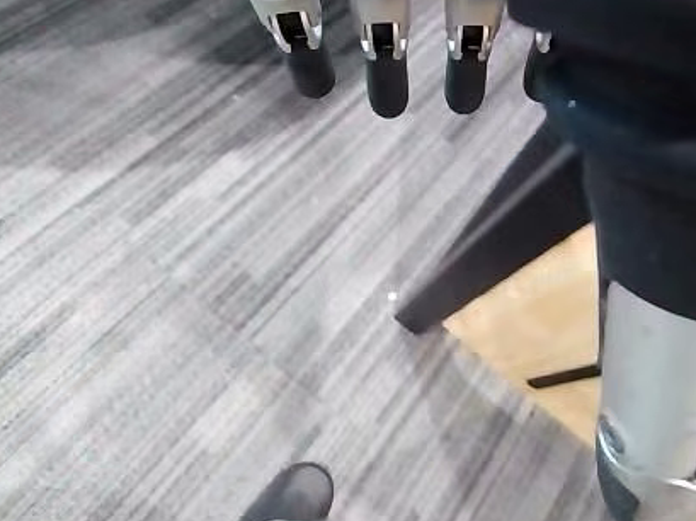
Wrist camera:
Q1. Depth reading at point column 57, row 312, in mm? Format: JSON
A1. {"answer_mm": 643}

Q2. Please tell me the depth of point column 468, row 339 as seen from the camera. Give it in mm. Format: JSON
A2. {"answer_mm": 648}

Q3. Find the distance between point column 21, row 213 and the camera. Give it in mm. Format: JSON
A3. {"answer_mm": 677}

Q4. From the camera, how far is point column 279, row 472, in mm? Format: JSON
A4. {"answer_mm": 604}

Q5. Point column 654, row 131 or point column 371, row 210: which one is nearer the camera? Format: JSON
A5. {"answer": "point column 654, row 131"}

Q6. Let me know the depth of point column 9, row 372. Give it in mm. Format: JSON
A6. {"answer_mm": 622}

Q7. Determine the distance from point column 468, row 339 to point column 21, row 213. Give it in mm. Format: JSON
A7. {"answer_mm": 551}

